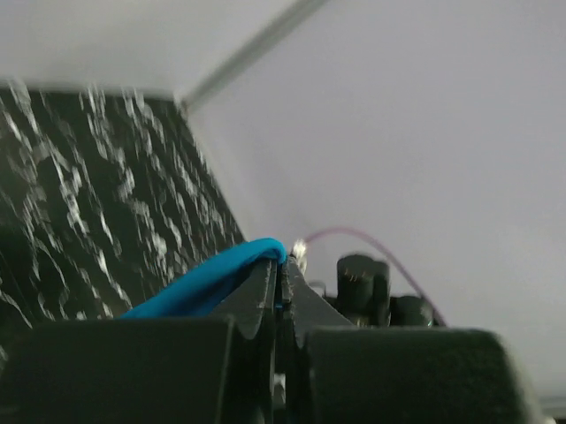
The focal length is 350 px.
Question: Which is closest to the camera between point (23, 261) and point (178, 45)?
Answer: Between point (178, 45) and point (23, 261), the nearer to the camera turns out to be point (23, 261).

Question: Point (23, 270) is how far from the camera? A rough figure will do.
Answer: Relative to the camera, point (23, 270) sits at a depth of 50 centimetres.

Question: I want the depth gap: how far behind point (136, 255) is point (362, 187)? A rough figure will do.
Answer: The camera's distance to point (362, 187) is greater than its distance to point (136, 255) by 18 centimetres.

